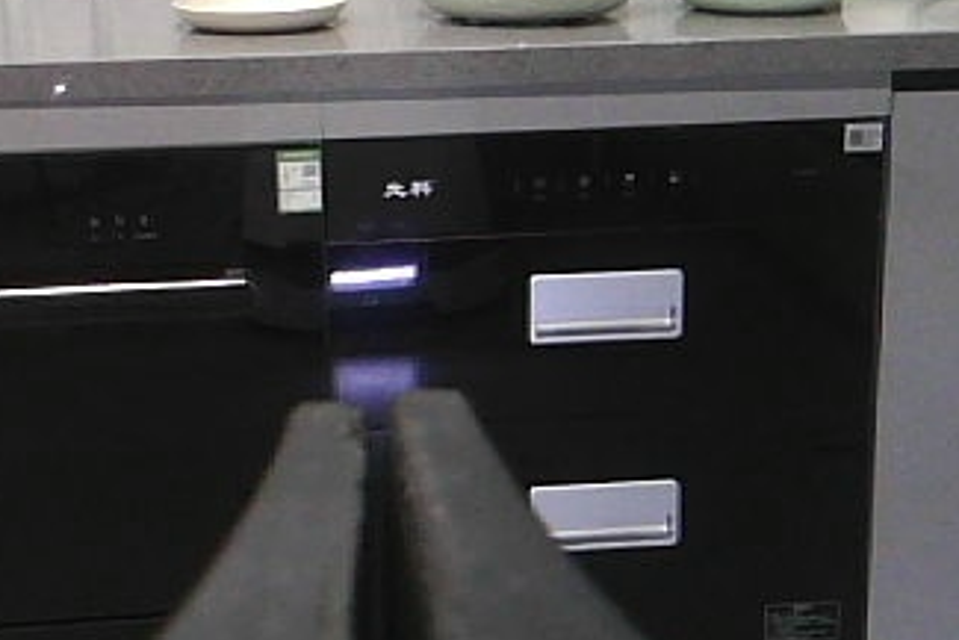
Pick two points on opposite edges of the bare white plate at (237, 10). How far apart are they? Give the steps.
Real size ≈ 17.5 cm
Endpoints: (178, 10), (340, 10)
Apparent size = 340 - 178 = 162 px
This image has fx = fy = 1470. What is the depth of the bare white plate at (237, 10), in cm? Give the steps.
Distance = focal length * real size / apparent size = 1470 * 17.5 / 162 = 158.8 cm
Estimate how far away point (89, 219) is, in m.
1.45
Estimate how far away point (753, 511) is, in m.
1.58
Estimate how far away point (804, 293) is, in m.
1.53
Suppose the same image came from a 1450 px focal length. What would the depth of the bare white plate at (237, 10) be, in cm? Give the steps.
Distance = focal length * real size / apparent size = 1450 * 17.5 / 162 = 156.6 cm
